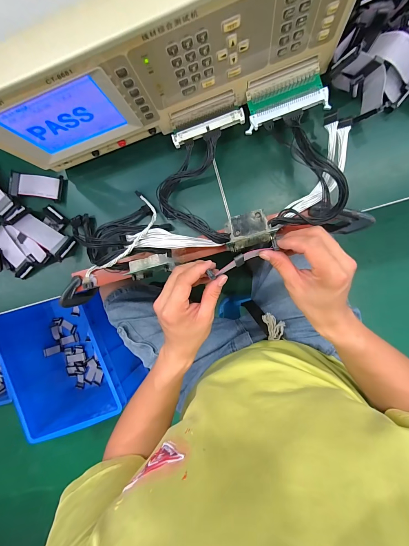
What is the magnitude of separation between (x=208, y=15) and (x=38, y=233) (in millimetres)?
357

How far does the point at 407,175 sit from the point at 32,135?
1.621 feet

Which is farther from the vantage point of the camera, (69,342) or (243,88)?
(69,342)

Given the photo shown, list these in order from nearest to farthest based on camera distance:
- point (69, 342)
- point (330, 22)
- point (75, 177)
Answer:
point (330, 22) → point (75, 177) → point (69, 342)

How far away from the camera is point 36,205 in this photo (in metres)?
0.418

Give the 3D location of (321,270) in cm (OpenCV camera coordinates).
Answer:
(12.7, -0.3, 27.8)

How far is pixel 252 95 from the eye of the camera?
1.097ft

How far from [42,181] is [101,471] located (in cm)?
44.6

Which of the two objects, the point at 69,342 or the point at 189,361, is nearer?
the point at 189,361

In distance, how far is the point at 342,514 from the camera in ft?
0.582

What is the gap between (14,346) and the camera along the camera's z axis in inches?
43.02

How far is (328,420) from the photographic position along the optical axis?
256mm

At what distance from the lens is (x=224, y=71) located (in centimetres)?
29.6

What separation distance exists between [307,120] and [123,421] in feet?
1.765

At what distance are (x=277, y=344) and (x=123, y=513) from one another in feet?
1.074

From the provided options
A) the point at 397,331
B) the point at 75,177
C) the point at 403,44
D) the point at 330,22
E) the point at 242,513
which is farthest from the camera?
the point at 397,331

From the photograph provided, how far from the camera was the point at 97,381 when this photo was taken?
4.029ft

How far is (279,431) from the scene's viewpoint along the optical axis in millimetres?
254

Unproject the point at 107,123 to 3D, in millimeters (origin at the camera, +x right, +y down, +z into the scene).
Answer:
(-125, -193, 325)

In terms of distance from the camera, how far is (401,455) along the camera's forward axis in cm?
21.1

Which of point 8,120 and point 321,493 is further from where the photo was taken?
point 8,120

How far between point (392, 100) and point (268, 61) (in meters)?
0.180

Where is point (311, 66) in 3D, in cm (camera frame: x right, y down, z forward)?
(13.4, -26.0, 31.8)
